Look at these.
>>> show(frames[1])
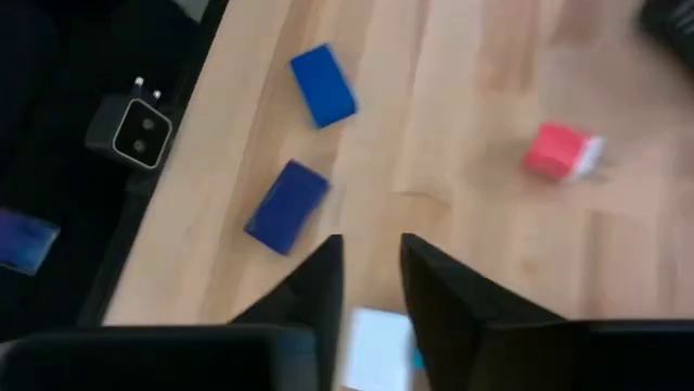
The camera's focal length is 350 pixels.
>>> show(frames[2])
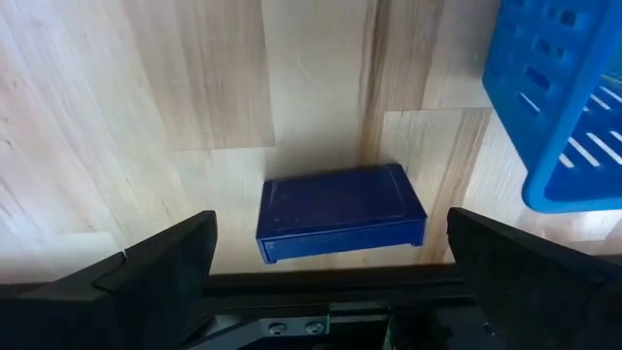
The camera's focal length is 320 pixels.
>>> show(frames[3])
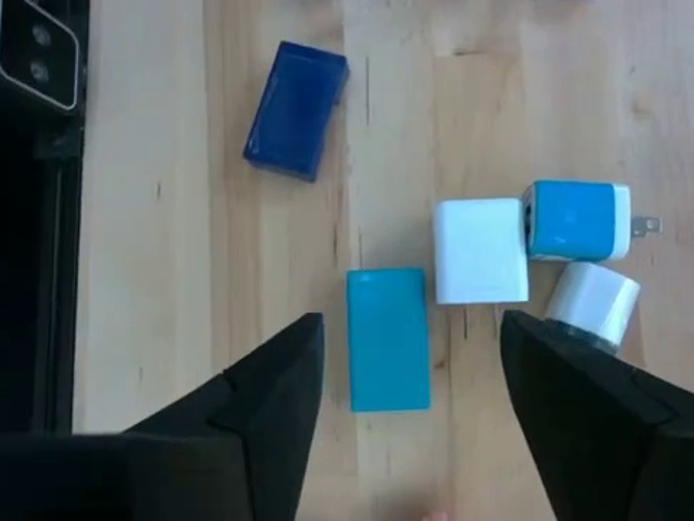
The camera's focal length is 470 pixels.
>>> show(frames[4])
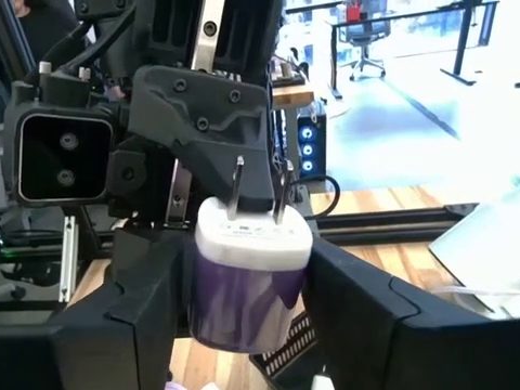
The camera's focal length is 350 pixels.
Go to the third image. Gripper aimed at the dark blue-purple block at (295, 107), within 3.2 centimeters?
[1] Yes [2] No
[2] No
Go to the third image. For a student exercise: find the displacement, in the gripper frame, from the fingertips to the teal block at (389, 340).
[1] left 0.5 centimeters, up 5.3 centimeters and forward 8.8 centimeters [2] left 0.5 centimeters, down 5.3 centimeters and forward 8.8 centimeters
[2] left 0.5 centimeters, down 5.3 centimeters and forward 8.8 centimeters
